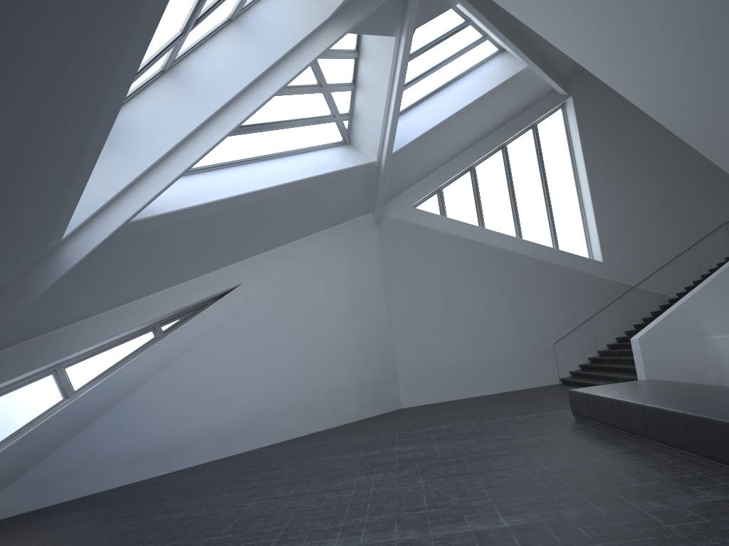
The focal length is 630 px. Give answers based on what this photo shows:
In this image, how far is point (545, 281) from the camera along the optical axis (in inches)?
805

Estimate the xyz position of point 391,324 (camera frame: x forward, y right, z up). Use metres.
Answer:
(19.03, 0.83, -1.56)

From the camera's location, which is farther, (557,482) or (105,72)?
(557,482)

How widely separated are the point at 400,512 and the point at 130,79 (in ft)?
15.7

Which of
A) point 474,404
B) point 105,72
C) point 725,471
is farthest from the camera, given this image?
point 474,404

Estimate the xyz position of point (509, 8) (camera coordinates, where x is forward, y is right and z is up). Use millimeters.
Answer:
(13662, 3135, 5723)

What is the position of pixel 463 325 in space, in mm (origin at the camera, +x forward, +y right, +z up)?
(19539, 3052, -1641)

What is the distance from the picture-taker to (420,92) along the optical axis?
18711 mm

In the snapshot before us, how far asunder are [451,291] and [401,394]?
140 inches

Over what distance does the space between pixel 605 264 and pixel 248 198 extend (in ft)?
42.8

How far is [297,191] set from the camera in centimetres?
1494

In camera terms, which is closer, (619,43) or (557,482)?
(557,482)

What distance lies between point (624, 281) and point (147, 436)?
16100 millimetres

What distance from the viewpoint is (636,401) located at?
8408mm

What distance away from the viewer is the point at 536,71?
19434mm

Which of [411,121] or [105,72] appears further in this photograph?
[411,121]

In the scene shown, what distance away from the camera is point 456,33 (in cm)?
1781

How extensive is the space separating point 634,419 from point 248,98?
8113 millimetres

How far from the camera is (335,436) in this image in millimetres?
13964

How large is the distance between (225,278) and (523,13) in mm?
8636

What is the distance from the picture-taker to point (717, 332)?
558 inches

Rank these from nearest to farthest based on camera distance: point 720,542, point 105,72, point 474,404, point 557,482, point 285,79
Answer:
point 105,72 → point 720,542 → point 557,482 → point 285,79 → point 474,404

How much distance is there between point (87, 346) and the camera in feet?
36.5
